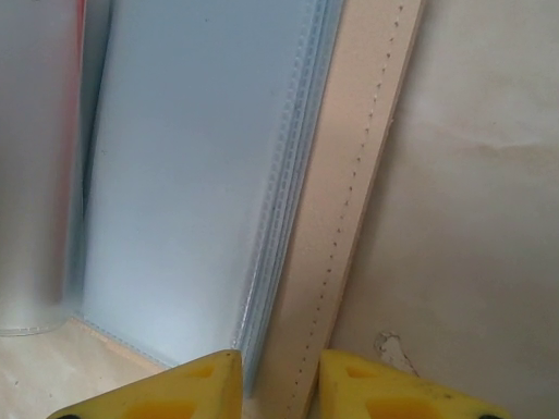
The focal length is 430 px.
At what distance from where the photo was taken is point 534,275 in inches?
3.05

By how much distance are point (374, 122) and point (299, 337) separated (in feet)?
0.160

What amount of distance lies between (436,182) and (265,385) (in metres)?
0.059

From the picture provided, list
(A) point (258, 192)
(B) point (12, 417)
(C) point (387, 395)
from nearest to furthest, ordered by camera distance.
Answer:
(C) point (387, 395) < (A) point (258, 192) < (B) point (12, 417)

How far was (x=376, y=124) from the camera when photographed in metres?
0.088

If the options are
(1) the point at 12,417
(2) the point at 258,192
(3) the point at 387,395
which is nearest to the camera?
(3) the point at 387,395

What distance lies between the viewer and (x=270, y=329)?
0.096 metres

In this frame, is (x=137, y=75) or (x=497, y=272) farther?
(x=137, y=75)

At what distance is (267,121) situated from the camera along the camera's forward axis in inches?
3.59

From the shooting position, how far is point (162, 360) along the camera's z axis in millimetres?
106

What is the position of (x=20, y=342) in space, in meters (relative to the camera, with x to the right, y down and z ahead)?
(-0.084, 0.043, 0.138)

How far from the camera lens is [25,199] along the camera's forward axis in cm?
10.8

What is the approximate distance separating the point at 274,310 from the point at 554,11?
0.261 feet

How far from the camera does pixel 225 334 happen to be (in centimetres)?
9.7

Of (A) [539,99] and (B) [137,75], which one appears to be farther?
(B) [137,75]

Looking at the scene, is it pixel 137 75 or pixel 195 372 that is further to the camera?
pixel 137 75

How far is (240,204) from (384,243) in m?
0.032

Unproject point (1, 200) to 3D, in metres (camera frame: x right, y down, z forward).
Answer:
(-0.070, -0.002, 0.107)

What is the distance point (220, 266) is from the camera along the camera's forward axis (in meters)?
0.096

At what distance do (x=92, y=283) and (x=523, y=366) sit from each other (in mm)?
102

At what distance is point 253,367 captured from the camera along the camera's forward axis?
3.85 inches

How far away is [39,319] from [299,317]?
0.075 metres

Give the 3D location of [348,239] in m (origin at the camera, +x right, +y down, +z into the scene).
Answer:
(0.014, 0.006, 0.089)
